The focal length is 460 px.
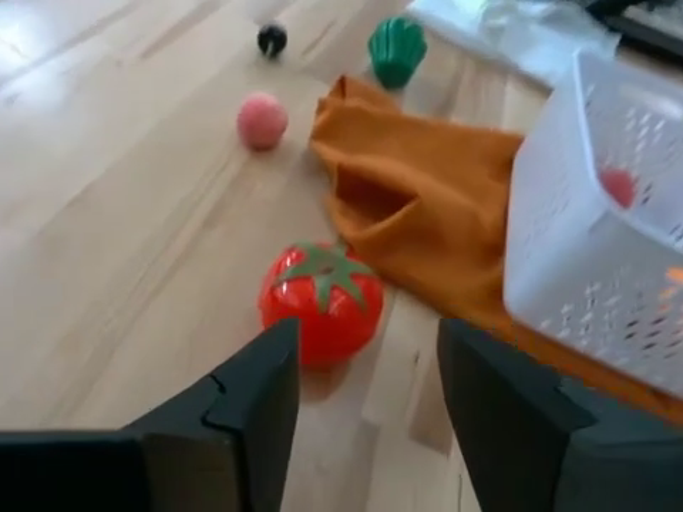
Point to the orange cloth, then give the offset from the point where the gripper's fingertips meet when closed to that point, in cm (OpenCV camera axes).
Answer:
[426, 199], offset (3.5, -4.9, 13.1)

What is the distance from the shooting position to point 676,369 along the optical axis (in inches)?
8.89

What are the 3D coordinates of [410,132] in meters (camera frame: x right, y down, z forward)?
(0.047, -0.085, 0.319)

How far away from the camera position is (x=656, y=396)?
0.25m

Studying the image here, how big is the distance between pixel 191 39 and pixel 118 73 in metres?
0.07

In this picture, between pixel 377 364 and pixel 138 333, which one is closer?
pixel 138 333

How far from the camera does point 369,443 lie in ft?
0.66

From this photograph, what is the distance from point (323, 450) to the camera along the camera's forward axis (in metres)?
0.19

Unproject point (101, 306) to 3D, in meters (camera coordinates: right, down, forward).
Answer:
(-0.108, 0.023, 0.205)

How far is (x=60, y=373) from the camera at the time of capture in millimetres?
183

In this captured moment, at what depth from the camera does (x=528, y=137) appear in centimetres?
32.3

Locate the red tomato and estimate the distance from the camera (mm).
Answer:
[320, 302], 181 mm

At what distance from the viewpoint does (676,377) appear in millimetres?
230

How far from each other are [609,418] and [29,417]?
193 millimetres

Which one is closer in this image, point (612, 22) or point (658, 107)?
point (658, 107)

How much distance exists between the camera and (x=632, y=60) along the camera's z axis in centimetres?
59.8

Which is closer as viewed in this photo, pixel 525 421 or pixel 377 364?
pixel 525 421

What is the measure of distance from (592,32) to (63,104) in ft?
2.01

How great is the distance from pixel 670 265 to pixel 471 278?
9.7 centimetres

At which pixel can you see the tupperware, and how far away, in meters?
(653, 270), 0.186 meters
